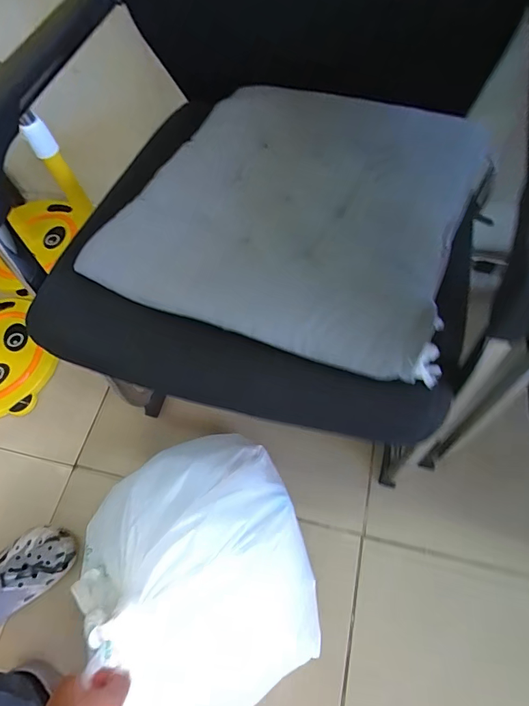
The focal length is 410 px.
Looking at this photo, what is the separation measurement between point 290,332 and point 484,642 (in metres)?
0.681

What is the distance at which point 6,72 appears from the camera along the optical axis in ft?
1.968

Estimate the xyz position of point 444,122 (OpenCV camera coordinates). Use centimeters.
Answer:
(24.3, -31.1, 55.8)

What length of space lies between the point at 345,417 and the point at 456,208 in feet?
0.909

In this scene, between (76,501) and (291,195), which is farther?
(76,501)

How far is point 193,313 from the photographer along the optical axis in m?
0.451

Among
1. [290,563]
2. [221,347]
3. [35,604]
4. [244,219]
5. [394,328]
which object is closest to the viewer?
[394,328]

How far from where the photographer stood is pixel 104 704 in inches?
17.69

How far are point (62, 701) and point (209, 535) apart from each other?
22.6cm

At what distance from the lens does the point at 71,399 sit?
3.164 feet

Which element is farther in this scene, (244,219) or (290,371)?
(244,219)

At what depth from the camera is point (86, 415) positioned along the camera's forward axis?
94.2 cm

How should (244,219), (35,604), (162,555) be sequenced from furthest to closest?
(35,604), (162,555), (244,219)

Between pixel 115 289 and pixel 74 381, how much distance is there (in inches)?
22.91

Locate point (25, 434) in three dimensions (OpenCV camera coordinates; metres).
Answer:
(-0.533, 0.181, 0.921)

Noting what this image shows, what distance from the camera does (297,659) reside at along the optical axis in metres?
0.638

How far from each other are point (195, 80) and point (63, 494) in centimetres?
79.6

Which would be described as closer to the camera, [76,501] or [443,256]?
[443,256]

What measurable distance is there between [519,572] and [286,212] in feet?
2.405

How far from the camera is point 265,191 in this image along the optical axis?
529 millimetres

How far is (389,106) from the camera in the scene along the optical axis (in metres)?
0.592

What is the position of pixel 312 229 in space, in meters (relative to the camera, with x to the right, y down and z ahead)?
(0.056, -0.146, 0.488)

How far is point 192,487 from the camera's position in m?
0.640
